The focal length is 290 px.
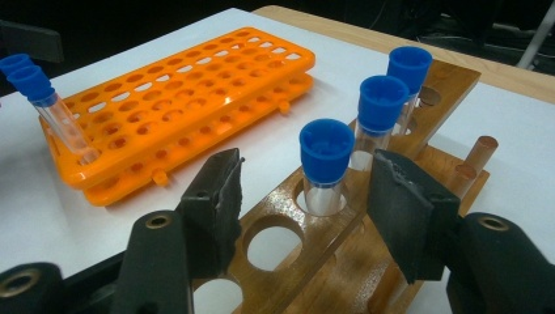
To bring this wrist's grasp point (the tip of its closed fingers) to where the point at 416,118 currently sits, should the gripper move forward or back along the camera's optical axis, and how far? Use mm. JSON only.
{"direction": "forward", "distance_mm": 35}

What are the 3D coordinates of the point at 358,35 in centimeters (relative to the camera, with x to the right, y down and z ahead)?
(13.1, -19.6, 46.0)

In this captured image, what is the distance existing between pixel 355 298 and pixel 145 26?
3.798ft

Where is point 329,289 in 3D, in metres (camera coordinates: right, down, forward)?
(0.029, 0.075, 0.159)

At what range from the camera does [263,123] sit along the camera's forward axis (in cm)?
29.2

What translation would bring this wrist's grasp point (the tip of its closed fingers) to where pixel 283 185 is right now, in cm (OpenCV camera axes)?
(-0.6, 0.6, 1.2)

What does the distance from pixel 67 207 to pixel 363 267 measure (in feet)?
0.785

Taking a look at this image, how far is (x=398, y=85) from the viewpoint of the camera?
10.0cm

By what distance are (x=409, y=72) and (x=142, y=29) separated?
1142mm

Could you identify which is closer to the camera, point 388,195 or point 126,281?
point 126,281

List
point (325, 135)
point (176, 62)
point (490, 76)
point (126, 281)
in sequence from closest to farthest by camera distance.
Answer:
point (126, 281), point (325, 135), point (176, 62), point (490, 76)

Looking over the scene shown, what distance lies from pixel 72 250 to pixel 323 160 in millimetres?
224

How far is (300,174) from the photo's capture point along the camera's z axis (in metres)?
0.127

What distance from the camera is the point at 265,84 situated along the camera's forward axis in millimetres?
260

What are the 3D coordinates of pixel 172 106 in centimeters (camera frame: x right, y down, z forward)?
(-9.0, -4.3, 24.3)

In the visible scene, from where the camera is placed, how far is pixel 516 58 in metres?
1.497

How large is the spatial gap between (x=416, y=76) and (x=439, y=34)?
2.020m

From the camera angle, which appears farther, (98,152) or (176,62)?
(176,62)

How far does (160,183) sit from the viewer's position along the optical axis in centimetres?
22.9

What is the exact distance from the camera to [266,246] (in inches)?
7.77

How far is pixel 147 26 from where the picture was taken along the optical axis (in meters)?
1.033

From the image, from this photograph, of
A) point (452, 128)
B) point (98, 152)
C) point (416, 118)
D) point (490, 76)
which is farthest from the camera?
point (490, 76)

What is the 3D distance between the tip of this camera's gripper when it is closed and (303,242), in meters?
0.026

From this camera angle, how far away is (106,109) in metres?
0.250

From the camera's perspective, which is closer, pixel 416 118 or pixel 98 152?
pixel 416 118

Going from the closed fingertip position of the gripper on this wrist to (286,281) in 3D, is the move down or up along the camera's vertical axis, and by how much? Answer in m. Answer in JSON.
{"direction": "down", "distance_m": 0.036}

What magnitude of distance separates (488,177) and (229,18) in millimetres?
470
